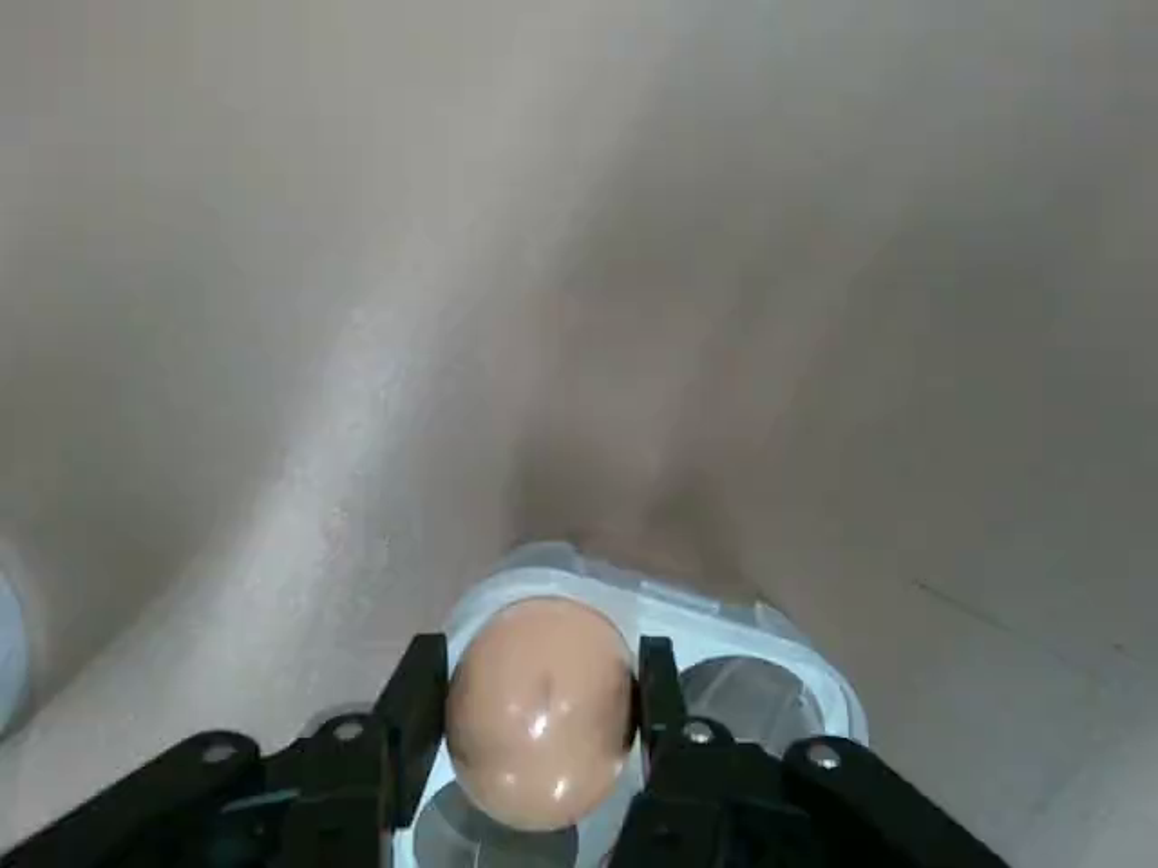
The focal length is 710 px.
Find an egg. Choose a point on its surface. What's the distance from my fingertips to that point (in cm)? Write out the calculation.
Where the fingertips would meet: pixel (544, 671), depth ≈ 15.6 cm
Egg: pixel (540, 682), depth ≈ 13.9 cm
Forward = object depth - fingertip depth = 13.9 - 15.6 = -1.7 cm
Right of the fingertips ≈ 0.0 cm
Down from the fingertips ≈ -0.3 cm
Total distance = √(forward² + right² + down²) = √((-1.7)² + 0.0² + (-0.3)²) = 1.7 cm
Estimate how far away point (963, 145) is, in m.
0.179
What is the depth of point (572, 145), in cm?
18.2
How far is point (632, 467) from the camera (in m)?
0.191
